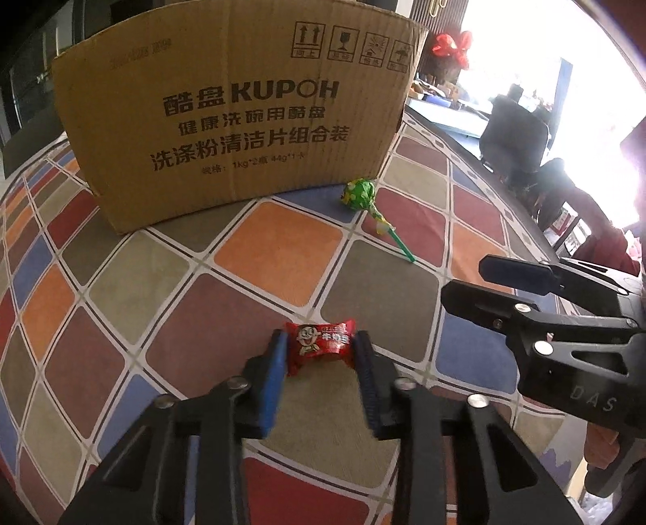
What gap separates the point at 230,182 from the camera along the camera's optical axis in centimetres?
15.7

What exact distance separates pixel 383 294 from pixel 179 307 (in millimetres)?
124

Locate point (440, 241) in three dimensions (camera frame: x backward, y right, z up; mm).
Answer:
(-184, 98, 27)

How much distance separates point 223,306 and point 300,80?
0.453 feet

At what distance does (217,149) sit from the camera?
0.426ft

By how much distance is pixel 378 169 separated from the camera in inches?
7.91

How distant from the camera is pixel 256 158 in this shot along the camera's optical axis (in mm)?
148

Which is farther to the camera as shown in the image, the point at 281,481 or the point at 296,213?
the point at 296,213

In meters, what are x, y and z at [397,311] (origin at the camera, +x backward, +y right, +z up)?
(-0.146, 0.047, -0.022)

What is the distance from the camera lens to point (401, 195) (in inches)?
8.27

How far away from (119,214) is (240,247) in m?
0.096

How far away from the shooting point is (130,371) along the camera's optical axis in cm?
10.2

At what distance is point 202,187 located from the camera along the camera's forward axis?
14.9 cm

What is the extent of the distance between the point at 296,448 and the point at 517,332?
11.0 cm

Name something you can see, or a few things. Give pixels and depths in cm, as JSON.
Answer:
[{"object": "red wrapped candy", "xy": [320, 347], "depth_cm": 11.1}, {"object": "tablecloth", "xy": [250, 242], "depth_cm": 15.9}]

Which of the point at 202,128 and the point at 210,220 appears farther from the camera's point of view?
the point at 210,220

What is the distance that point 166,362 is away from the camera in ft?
0.361

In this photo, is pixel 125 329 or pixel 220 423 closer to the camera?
pixel 220 423
